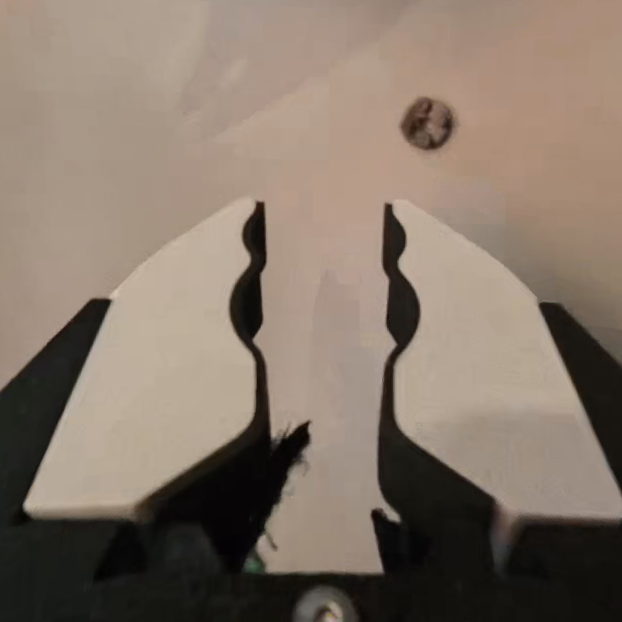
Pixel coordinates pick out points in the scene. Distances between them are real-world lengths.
Input: Straight-line distance, the point at (x=176, y=277) to the point at (x=592, y=487)? No need to be exact. Spell it out.
Output: Three inches.
Input: What depth would a depth sensor at the camera report for the point at (x=477, y=589)? No need to be exact. Spell it out.
Output: Two inches.
Input: For the point at (x=191, y=69) and the point at (x=183, y=520), which is farther from the camera?
Output: The point at (x=191, y=69).
